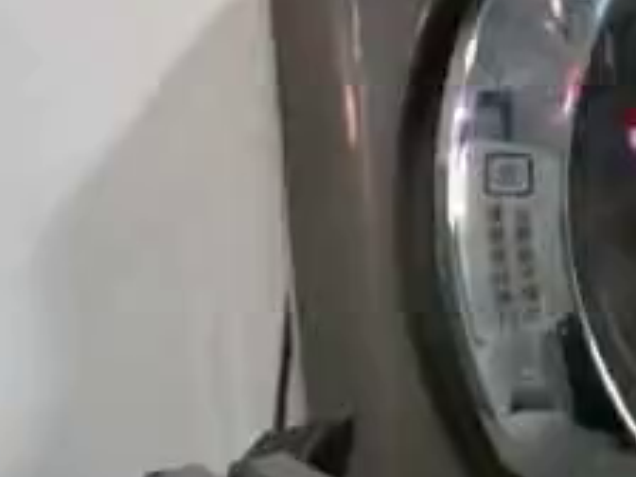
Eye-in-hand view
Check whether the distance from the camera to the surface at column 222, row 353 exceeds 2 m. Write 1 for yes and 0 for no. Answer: 0
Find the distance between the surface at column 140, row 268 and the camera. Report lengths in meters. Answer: ~1.32 m
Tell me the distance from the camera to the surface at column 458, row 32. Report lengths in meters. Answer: ~0.51 m
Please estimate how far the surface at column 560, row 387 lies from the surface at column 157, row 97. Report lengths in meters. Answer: ~0.94 m
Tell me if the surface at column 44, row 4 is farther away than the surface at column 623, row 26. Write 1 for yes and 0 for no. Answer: 1
